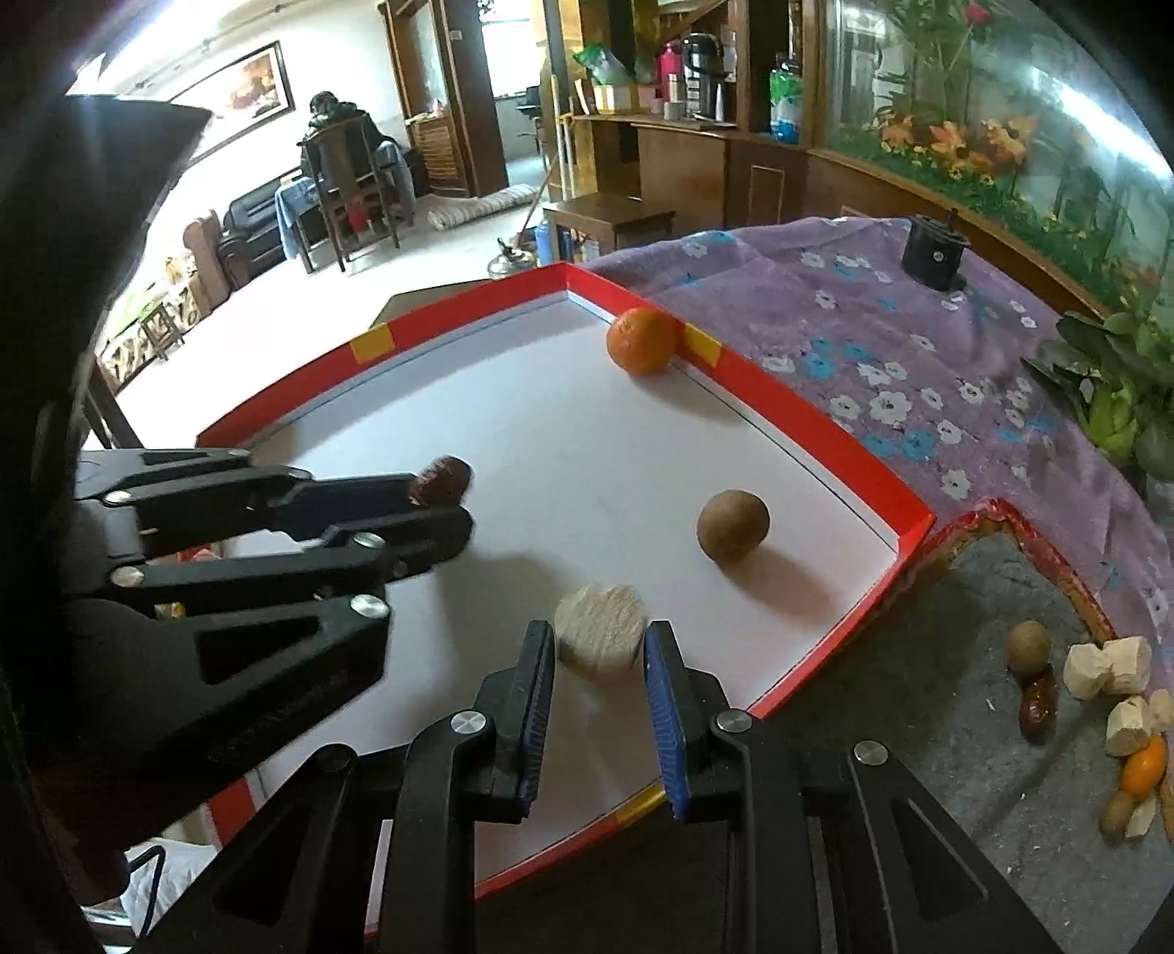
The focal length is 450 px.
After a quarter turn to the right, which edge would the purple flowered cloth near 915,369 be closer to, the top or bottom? Bottom
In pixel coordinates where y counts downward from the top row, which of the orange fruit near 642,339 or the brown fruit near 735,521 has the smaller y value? The orange fruit
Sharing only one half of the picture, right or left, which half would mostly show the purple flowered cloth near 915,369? Right
